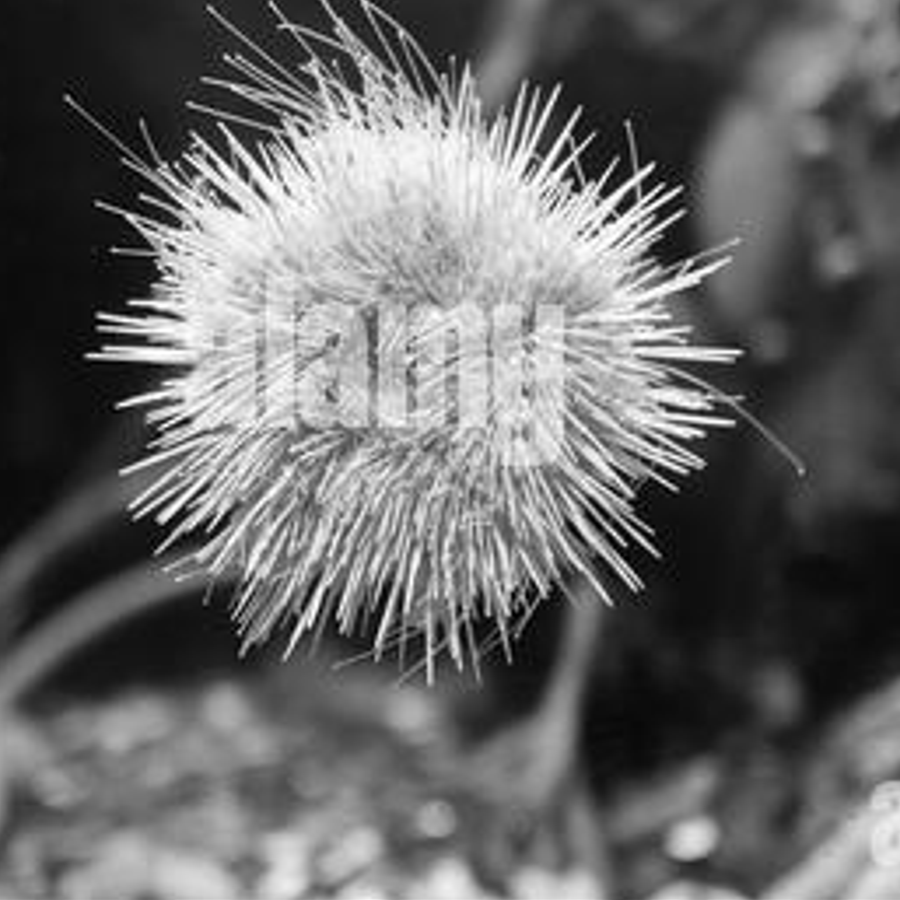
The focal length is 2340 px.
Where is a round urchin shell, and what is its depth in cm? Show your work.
Position in the image: (407, 348)
Edge pixels: (281, 19), (513, 635)
Apparent span = sqrt((513 - 281)^2 + (635 - 19)^2) = 658 px
Physical span ≈ 7.0 cm
Distance from the camera = focal length * physical span / apparent span = 2340 * 7.0 / 658 = 24.9 cm
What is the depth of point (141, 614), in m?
0.278
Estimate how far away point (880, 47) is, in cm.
27.8
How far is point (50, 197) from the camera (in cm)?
27.1
